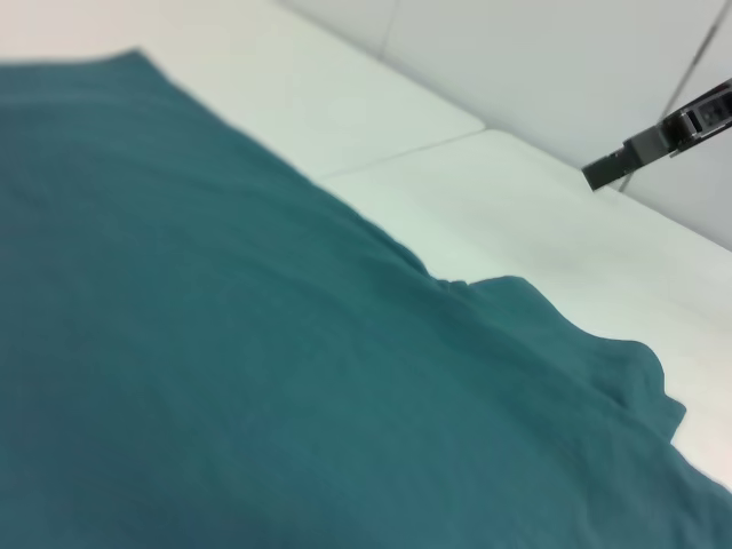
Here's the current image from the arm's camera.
Let me know the depth of the pale wall located at (x=550, y=57). No need to be exact.
Answer:
84cm.
Estimate how far from the lens the surface at (x=208, y=303) is. No need to be exact.
Answer:
44cm.
Can you tell if the surface at (x=259, y=42) is more than 39cm away from the camera?
Answer:
Yep.
Where along the depth axis is the surface at (x=188, y=312), counting from the camera? No need to be exact.
Answer:
42cm.
Work out how far the surface at (x=523, y=490) is from the camera's viewpoint. No need to be exact.
Answer:
39cm.
Find the depth of the surface at (x=146, y=376). No need to be exact.
Answer:
37cm.
Along the viewing direction, how far away is the surface at (x=469, y=70)? No need to be exact.
Answer:
90cm.
Where along the depth axis is the surface at (x=184, y=53), counting from the camera? No need to be exact.
Answer:
77cm.
